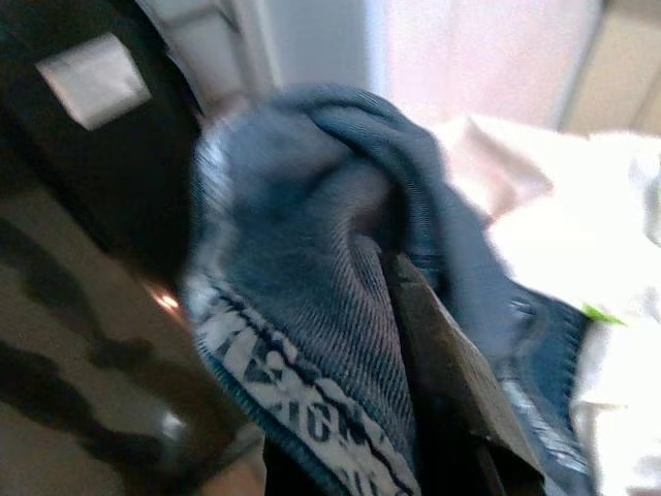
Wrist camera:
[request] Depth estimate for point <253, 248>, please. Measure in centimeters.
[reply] approximately 8.0 cm
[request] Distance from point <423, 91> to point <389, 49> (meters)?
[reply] approximately 0.044 m
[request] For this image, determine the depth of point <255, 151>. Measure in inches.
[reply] approximately 3.9 in
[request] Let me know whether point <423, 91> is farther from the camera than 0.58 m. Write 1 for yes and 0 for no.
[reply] 0
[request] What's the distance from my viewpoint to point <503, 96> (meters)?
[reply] approximately 0.324 m
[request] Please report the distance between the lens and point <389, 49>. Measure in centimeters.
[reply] approximately 24.2 cm
